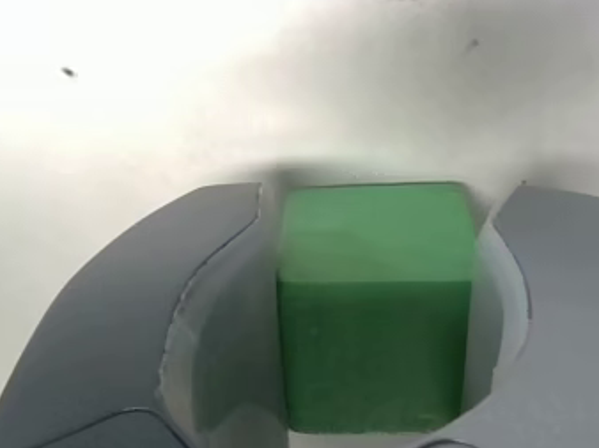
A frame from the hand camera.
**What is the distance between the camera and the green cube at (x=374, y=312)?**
roughly 12.0cm

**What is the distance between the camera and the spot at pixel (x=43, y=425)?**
roughly 7.5cm

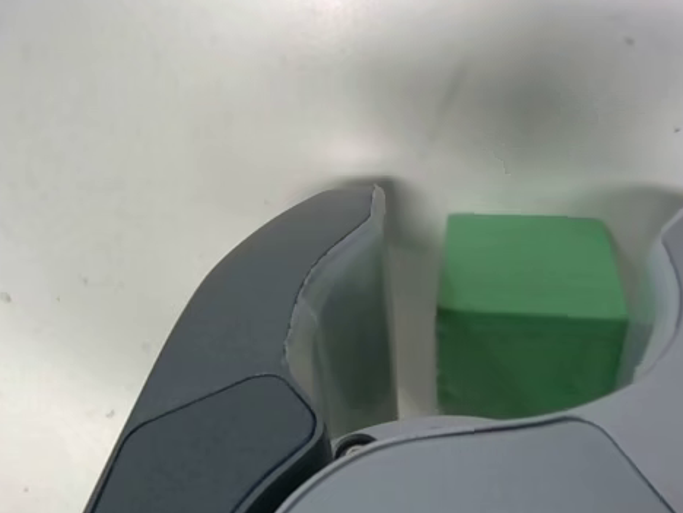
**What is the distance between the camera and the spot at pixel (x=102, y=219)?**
roughly 18.0cm

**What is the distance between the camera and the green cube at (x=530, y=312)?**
roughly 11.3cm

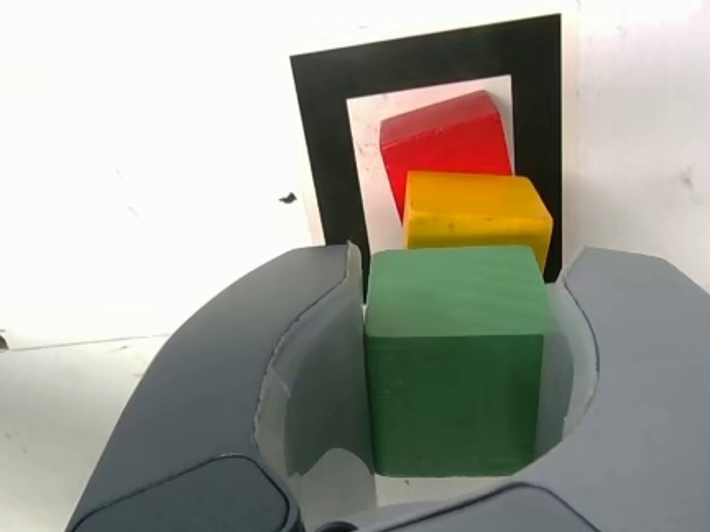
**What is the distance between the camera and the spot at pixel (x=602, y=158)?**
roughly 25.0cm

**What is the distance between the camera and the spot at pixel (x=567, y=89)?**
roughly 24.0cm

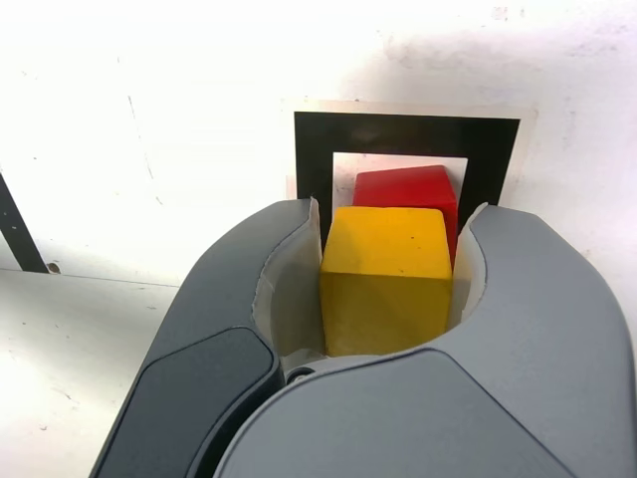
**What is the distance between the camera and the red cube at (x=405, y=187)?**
roughly 16.4cm

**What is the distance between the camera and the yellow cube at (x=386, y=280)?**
roughly 11.3cm

